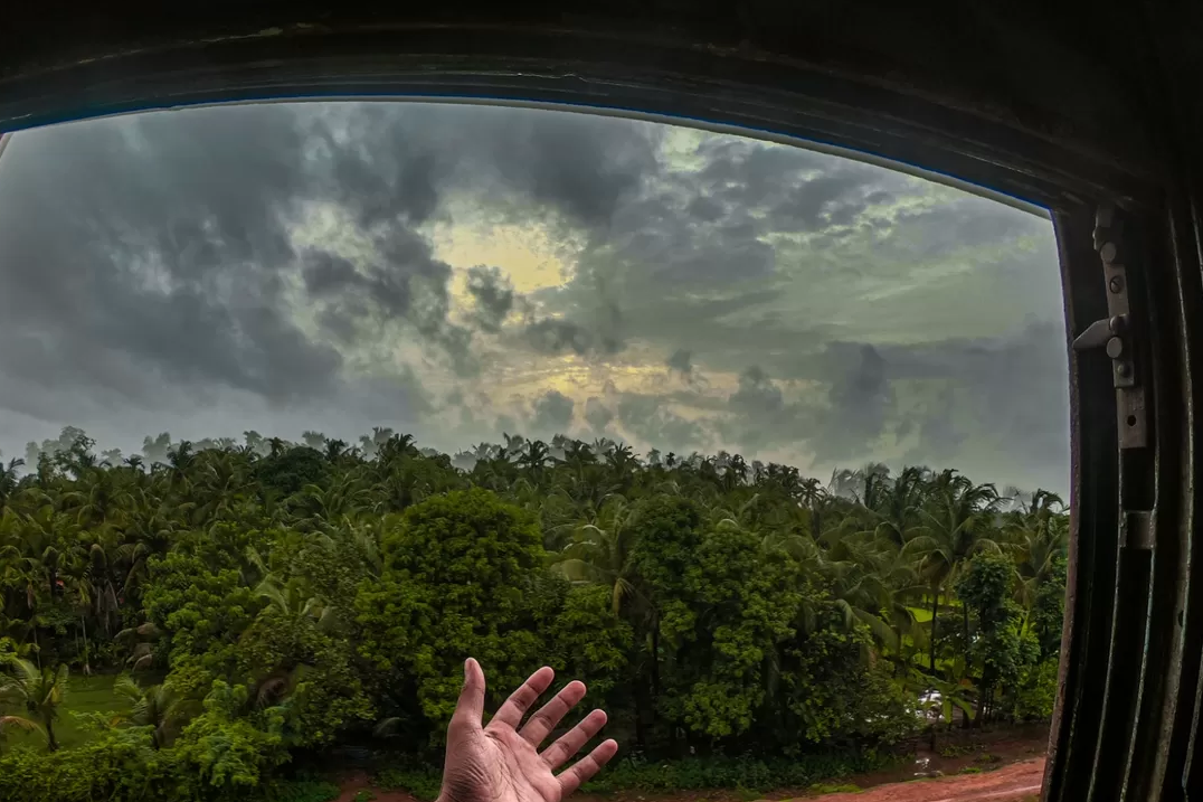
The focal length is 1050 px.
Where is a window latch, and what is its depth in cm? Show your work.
Location: (1118, 333)
Edges: (1104, 205), (1130, 446)
Apparent span = √((1130 - 1104)² + (446 - 205)²) = 242 px
Actual span ≈ 19.0 cm
Depth = focal length · actual span / apparent span = 1050 · 19.0 / 242 = 82.4 cm
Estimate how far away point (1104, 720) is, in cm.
84.1
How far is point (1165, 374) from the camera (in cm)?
81.1
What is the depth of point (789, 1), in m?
0.726
